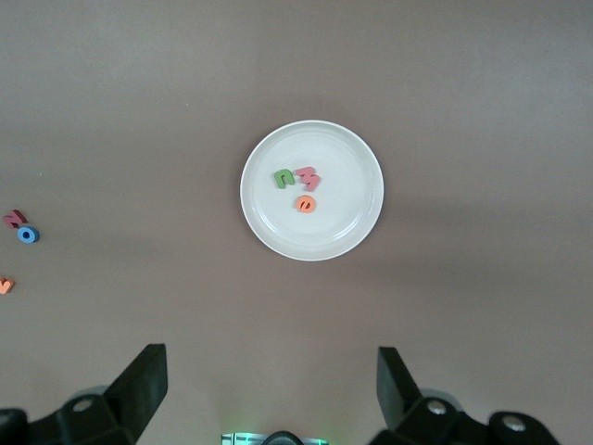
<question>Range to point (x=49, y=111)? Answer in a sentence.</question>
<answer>In camera coordinates, point (x=49, y=111) has a depth of 48.9 cm.</answer>
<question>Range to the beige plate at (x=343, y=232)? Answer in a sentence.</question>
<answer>In camera coordinates, the beige plate at (x=343, y=232) has a depth of 52.4 cm.</answer>
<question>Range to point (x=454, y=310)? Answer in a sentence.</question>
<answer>In camera coordinates, point (x=454, y=310) has a depth of 57.0 cm.</answer>
